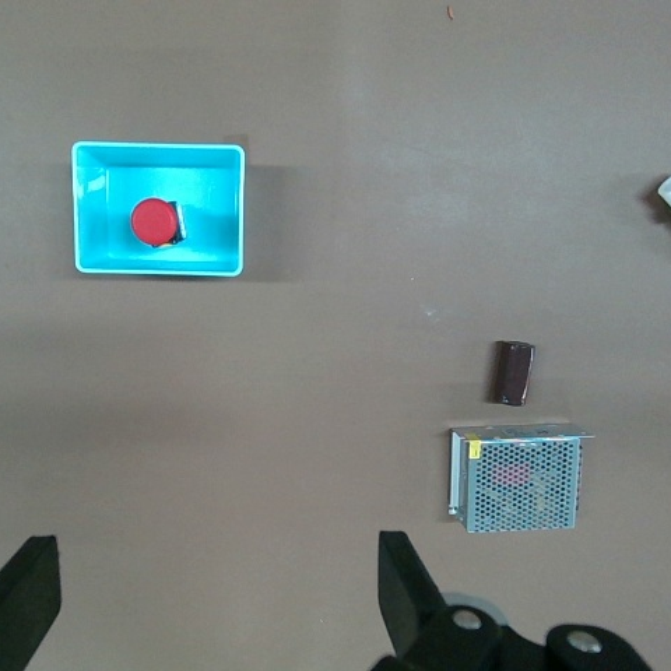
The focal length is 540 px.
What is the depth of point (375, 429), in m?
0.561
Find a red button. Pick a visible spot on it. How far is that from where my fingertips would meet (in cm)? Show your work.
Where the fingertips would meet: pixel (221, 546), depth ≈ 16.4 cm
Red button: pixel (154, 220), depth ≈ 44.7 cm
Forward = object depth - fingertip depth = 44.7 - 16.4 = 28.3 cm
Right of the fingertips ≈ -7.4 cm
Down from the fingertips ≈ -16.3 cm
Straight-line distance = √(forward² + right² + down²) = √(28.3² + (-7.4)² + (-16.3)²) = 33.5 cm
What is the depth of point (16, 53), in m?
0.497
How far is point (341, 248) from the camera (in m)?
0.528
